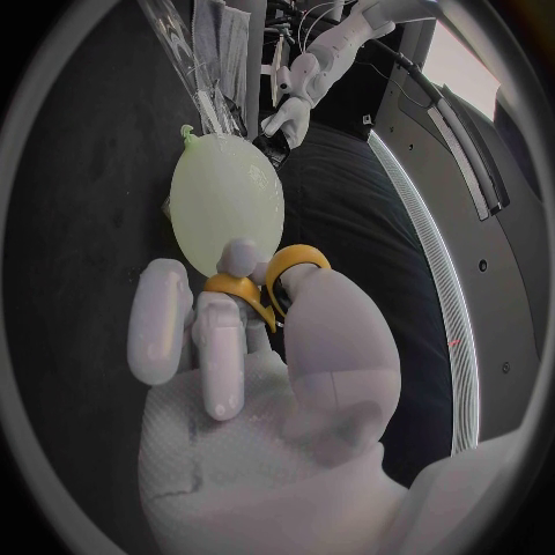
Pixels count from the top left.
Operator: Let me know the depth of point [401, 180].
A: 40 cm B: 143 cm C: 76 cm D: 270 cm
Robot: B
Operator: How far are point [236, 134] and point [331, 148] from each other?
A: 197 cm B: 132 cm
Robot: A
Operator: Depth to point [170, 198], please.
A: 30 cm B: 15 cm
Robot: B
